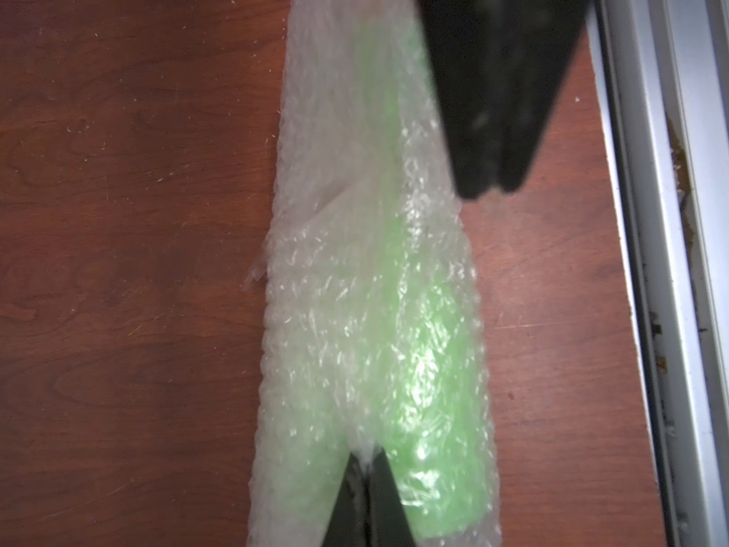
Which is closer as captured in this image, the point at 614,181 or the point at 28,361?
the point at 614,181

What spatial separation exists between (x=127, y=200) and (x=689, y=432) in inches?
13.63

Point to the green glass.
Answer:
(416, 369)

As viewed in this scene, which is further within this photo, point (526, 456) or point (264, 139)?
point (264, 139)

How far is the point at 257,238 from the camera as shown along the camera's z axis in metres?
0.183

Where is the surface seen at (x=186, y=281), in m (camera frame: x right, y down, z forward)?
(-0.107, 0.005, 0.186)

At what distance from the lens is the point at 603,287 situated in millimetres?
162

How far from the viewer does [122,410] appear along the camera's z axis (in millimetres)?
184

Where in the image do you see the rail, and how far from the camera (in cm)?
(696,284), 16.1 cm

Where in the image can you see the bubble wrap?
(317, 308)

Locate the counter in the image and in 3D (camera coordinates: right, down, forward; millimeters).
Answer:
(104,237), at (-163, -21, 195)

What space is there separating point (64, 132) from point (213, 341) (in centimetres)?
16.5

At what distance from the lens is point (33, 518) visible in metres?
0.185

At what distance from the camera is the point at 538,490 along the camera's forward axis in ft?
0.513

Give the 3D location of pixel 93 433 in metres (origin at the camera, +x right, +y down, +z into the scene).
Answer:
(-0.163, 0.090, 0.185)

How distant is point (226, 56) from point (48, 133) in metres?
0.128

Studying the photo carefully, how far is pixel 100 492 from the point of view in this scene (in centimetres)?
18.1

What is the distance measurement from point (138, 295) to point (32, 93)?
15.3 centimetres

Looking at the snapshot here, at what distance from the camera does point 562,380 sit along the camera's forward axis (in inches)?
6.31

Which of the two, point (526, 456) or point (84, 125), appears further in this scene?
point (84, 125)

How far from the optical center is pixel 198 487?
0.573ft
